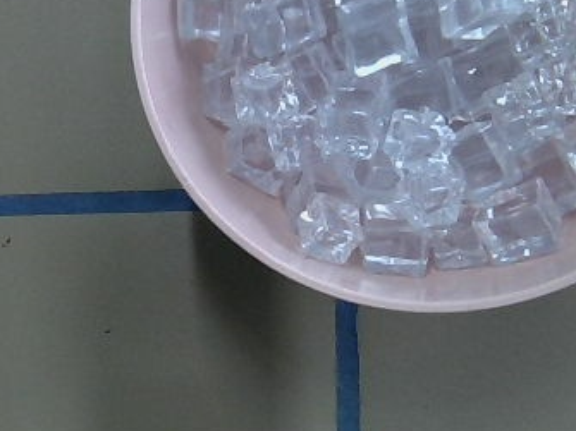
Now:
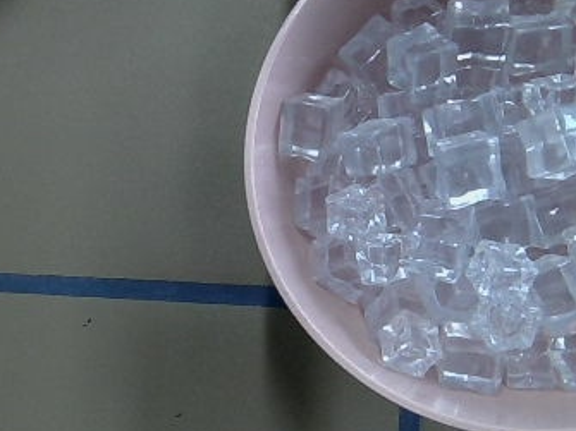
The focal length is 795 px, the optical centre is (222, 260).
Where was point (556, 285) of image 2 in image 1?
[480, 155]
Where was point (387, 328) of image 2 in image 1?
[304, 215]
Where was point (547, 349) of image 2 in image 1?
[473, 221]
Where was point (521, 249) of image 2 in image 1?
[440, 117]
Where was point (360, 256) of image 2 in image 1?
[272, 141]
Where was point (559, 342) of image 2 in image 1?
[487, 214]
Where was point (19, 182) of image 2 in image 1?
out of view
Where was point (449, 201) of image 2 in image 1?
[359, 70]
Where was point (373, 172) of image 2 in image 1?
[282, 49]
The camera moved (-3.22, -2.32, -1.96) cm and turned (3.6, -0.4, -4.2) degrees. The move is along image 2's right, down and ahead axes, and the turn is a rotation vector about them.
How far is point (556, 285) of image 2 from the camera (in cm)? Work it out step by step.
Match in image 1: (480, 155)
Lens distortion: small
Without the rotation = (480, 155) rotated by (-3.6, 0.4, 4.2) degrees = (490, 225)
Shift in x = 490 - 556 = -66 px
Pixels from centre = 490 - 222 = 268 px
Depth = (focal length * move right - pixels from centre * move ahead) / shift = (795 * (-3.22) - 268 * (-1.96)) / (-66) = (-2559.9 - (-525.28)) / (-66) = -2034.62 / (-66) = 30.8 cm
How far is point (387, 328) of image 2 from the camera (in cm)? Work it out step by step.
Match in image 1: (304, 215)
Lens distortion: small
Without the rotation = (304, 215) rotated by (-3.6, 0.4, 4.2) degrees = (311, 271)
Shift in x = 311 - 387 = -76 px
Pixels from centre = 311 - 222 = 89 px
Depth = (focal length * move right - pixels from centre * move ahead) / shift = (795 * (-3.22) - 89 * (-1.96)) / (-76) = (-2559.9 - (-174.44)) / (-76) = -2385.46 / (-76) = 31.4 cm
